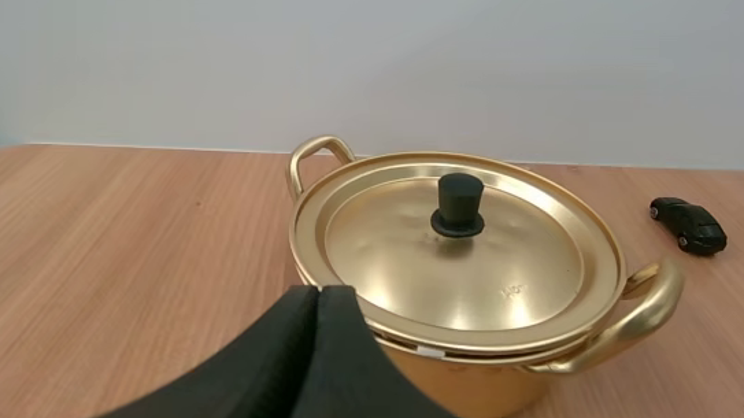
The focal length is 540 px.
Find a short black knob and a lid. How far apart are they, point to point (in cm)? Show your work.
Short black knob: at (459, 189), depth ~ 26.4 cm
Lid: at (469, 256), depth ~ 25.6 cm
Difference in the image plane ~ 3.2 cm
Depth difference = 26.4 - 25.6 = 0.8 cm
Straight-line distance = sqrt(difference in the image plane**2 + depth difference**2) = sqrt(3.2**2 + 0.8**2) = 3.3 cm
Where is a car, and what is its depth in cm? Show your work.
Location: (700, 236)
Opposite edges: (664, 197), (715, 253)
Apparent size = sqrt((715 - 664)**2 + (253 - 197)**2) = 76 px
Actual size ~ 5.9 cm
Depth = focal length * actual size / apparent size = 540 * 5.9 / 76 = 41.9 cm
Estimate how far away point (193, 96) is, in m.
0.483
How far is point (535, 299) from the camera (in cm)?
23.8
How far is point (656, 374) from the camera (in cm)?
29.3
